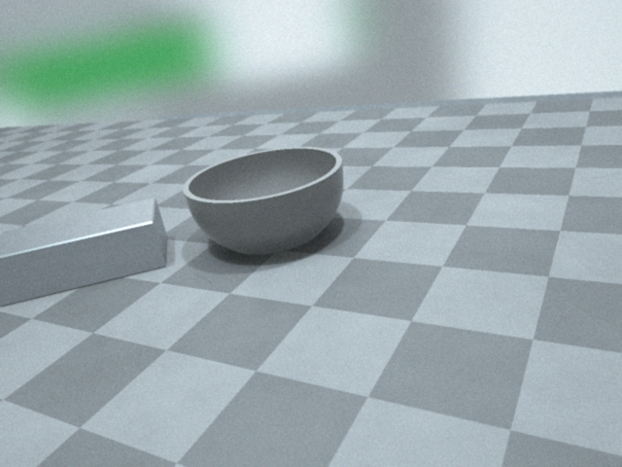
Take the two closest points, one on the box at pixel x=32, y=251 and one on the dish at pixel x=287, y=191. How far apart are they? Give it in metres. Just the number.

0.019

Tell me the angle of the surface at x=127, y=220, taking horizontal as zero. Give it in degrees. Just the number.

0

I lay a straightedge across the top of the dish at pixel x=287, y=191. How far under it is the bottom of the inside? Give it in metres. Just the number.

0.034

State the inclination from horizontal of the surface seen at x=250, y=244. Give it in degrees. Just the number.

56

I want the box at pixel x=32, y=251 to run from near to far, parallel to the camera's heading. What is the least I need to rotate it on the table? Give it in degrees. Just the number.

81

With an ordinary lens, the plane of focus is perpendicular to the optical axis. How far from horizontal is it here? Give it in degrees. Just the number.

66

